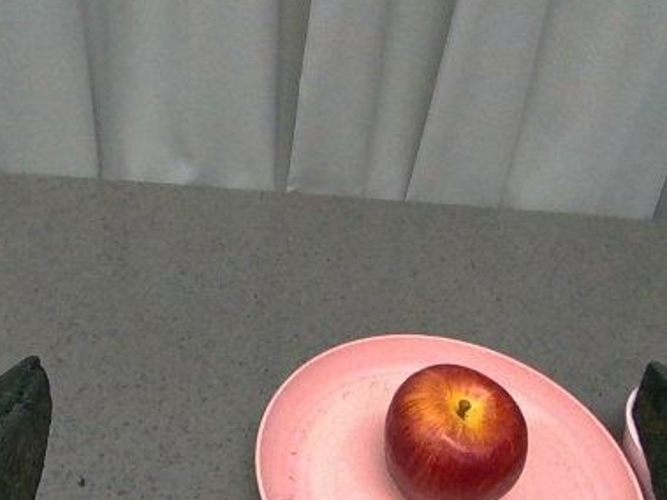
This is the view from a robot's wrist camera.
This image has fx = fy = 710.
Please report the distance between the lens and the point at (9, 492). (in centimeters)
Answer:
8.2 centimeters
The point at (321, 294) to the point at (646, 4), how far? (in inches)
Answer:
15.6 inches
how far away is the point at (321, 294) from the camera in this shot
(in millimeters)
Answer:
597 millimeters
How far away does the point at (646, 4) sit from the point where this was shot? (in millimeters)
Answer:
657 millimeters
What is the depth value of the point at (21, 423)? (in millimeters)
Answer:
84 millimeters
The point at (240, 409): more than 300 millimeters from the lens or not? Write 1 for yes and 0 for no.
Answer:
1
